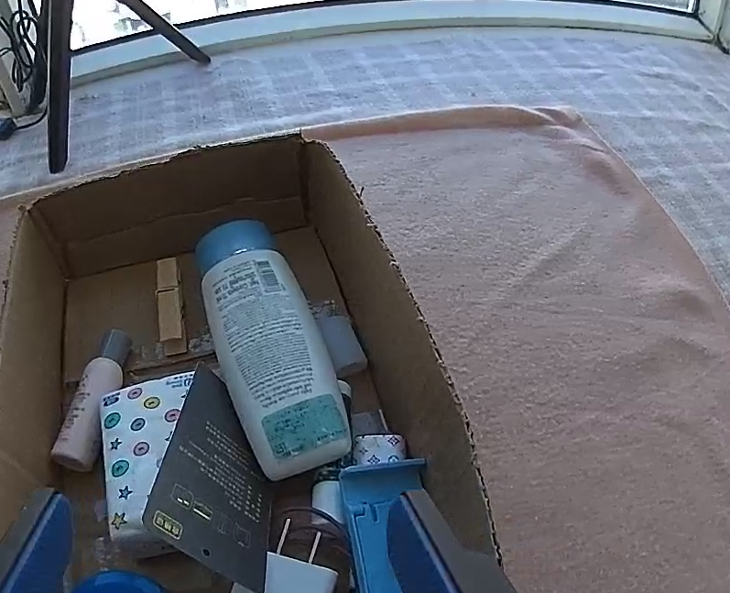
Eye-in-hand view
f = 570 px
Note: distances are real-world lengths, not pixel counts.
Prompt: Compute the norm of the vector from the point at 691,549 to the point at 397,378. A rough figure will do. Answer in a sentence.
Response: They're about 171mm apart.

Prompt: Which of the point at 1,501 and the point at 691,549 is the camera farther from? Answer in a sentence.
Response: The point at 691,549 is further away.

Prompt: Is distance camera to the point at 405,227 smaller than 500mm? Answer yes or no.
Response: Yes.

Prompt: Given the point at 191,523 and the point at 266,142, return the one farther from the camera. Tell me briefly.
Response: The point at 266,142, I'd say.

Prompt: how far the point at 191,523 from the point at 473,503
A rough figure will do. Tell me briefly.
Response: roughly 95mm

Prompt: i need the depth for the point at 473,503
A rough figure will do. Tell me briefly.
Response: Maybe 180mm.

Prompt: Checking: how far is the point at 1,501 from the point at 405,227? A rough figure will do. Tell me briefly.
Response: Close to 267mm.

